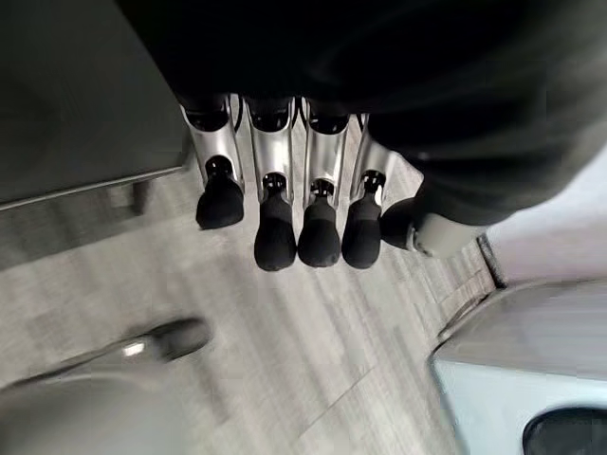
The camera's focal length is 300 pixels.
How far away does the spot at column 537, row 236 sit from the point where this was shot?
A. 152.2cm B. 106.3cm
B
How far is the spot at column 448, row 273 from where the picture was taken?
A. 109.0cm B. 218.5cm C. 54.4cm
A
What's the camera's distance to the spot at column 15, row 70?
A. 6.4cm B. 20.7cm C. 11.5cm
B
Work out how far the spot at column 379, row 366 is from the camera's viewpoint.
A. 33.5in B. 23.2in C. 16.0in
A
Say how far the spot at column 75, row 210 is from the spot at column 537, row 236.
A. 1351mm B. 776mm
A
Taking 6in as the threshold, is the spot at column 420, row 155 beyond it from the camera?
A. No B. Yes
A
